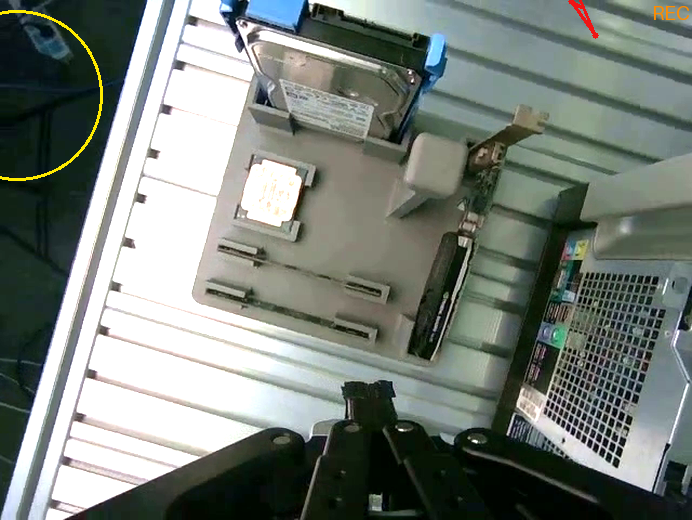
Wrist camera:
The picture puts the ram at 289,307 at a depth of 0.361 meters.
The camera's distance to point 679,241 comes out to 0.232 meters.
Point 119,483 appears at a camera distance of 0.372 meters.
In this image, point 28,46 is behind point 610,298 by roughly 0.907 meters.
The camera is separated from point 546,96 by 0.372 meters.
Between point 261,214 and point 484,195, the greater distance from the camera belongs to point 261,214.
